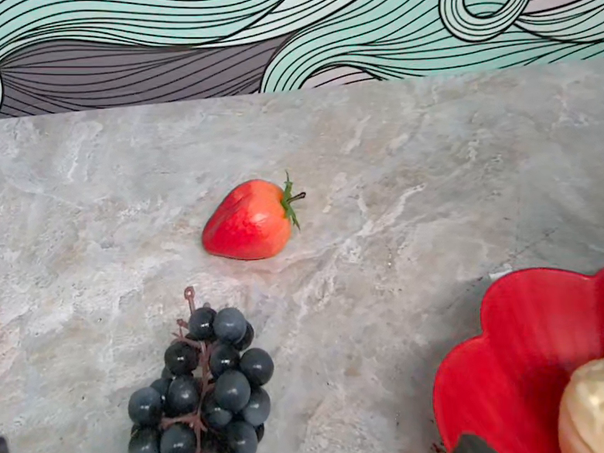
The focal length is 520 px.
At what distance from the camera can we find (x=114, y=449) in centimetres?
31.2

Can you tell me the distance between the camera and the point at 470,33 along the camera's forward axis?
0.651 m

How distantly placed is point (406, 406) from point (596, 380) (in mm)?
102

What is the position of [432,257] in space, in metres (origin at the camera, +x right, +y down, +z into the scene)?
(0.097, 0.020, 0.427)

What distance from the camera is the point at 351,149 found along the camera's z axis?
0.527 metres

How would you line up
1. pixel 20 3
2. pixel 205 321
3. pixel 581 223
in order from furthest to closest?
pixel 20 3 → pixel 581 223 → pixel 205 321

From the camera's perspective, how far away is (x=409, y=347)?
1.212 ft

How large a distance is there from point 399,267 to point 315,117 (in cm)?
21.7

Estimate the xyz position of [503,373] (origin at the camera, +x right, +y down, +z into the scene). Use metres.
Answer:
(0.109, 0.074, 0.323)

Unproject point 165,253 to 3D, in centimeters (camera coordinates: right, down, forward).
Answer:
(-11.5, 2.0, 42.6)

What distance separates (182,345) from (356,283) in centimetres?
15.1

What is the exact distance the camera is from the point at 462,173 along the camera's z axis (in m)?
0.501

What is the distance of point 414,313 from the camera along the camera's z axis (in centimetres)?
38.9

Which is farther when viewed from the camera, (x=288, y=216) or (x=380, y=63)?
(x=380, y=63)

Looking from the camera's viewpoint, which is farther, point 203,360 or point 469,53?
point 469,53

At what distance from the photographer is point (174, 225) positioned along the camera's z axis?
44.7cm

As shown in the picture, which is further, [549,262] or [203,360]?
[549,262]

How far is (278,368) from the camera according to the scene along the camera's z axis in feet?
1.166

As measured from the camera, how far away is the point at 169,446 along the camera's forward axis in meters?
0.264

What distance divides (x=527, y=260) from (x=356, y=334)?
5.89 inches

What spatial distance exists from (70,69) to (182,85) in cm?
13.6

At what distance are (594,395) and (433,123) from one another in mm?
330

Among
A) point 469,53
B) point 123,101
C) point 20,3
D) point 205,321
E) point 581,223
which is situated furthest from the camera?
point 469,53
